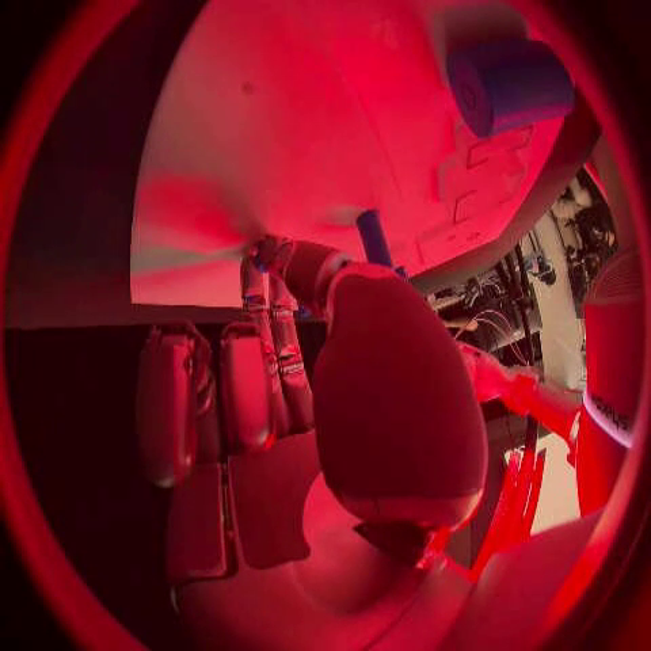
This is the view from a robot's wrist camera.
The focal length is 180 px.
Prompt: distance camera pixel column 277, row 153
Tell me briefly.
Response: Estimated at 7.2cm.

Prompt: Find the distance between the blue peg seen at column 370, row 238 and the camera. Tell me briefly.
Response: Close to 11.1cm.

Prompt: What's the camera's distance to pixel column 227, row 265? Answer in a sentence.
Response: The depth is 14.3cm.

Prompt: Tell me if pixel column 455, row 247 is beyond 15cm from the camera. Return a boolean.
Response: True

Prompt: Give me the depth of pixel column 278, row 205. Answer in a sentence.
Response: The depth is 10.3cm.

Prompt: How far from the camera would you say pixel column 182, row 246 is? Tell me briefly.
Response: 10.0cm or so.

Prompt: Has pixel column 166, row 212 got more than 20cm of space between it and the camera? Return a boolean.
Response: False

